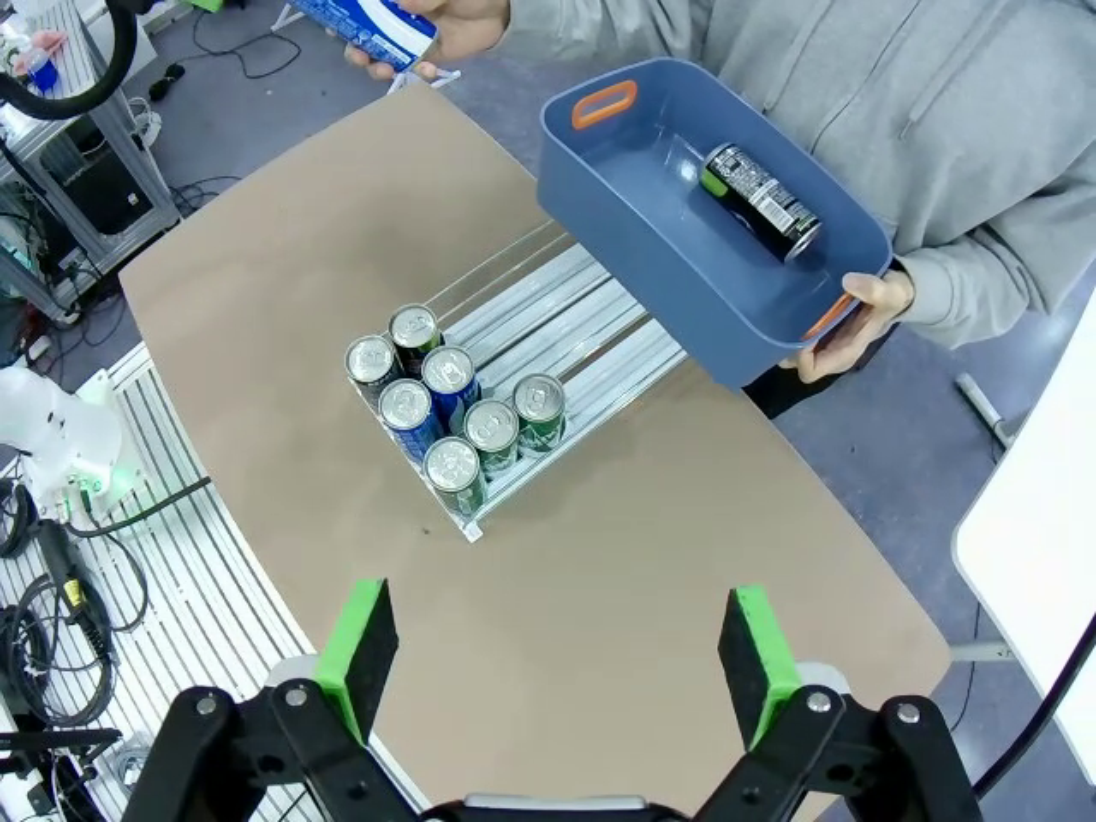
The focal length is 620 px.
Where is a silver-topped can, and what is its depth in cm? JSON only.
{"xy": [451, 466], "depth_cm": 56.3}
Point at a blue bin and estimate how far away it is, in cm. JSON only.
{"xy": [629, 137], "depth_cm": 55.6}
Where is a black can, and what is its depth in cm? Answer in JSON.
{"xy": [785, 226], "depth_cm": 48.8}
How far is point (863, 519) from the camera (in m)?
1.631
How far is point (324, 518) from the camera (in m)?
0.684
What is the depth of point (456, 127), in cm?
87.4
